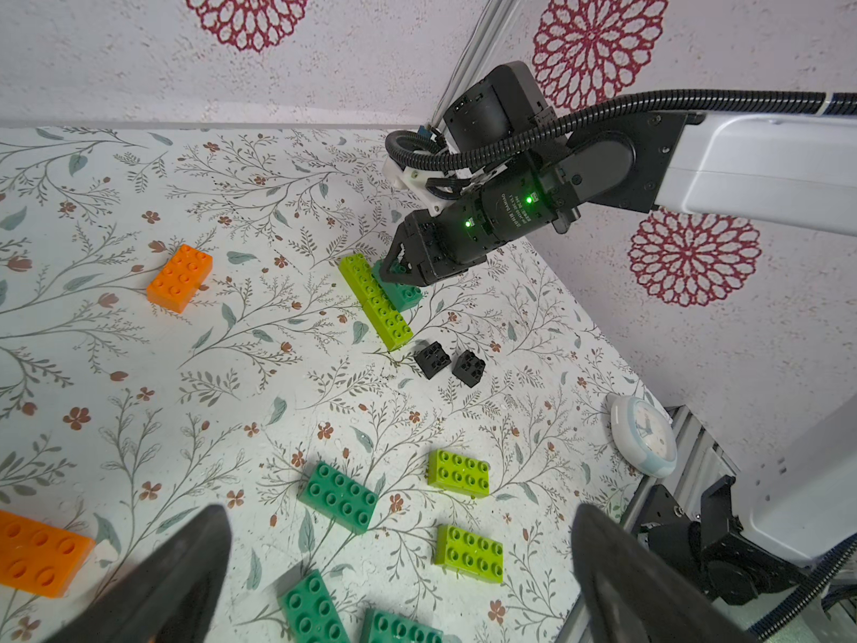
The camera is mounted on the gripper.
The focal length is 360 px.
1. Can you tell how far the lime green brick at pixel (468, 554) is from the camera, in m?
Somewhere near 0.334 m.
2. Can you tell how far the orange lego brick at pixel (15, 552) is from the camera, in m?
Somewhere near 0.222 m.
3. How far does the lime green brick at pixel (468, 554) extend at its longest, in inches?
Looks like 2.7 in.
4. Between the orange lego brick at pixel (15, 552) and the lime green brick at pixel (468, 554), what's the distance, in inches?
My estimate is 12.9 in.
